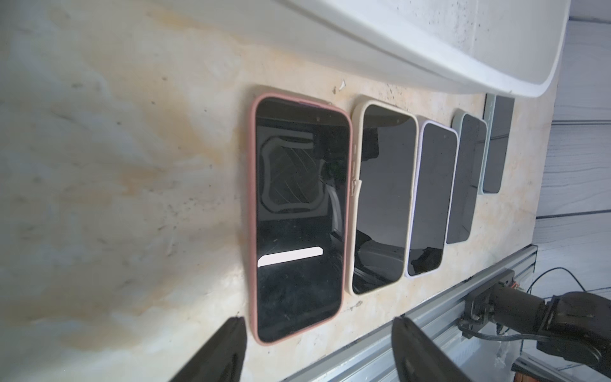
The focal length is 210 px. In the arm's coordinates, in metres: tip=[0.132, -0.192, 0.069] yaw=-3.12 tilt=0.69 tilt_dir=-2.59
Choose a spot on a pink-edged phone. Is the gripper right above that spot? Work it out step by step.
Pink-edged phone: at (300, 144)
Spot straight below the gripper: (266, 274)
Offset right in the picture ≈ 0.025 m
Offset up in the picture ≈ 0.076 m
Picture right, in the arm's axes = (cos(yaw), sin(yaw)) = (cos(-3.12), sin(-3.12)) = (-1.000, -0.022)
Picture up, in the arm's axes = (-sin(yaw), cos(yaw)) = (0.022, -1.000)
Move = offset right × picture right + offset up × picture up = 0.025 × (-1.000, -0.022) + 0.076 × (0.022, -1.000) = (-0.023, -0.077) m
Target = tip + move = (0.132, -0.192) + (-0.023, -0.077) = (0.109, -0.269) m
Distance to move = √((-0.023)² + (-0.077)²) = 0.080 m
Lined up (within 0.02 m)? 0.080 ≥ 0.02, so no
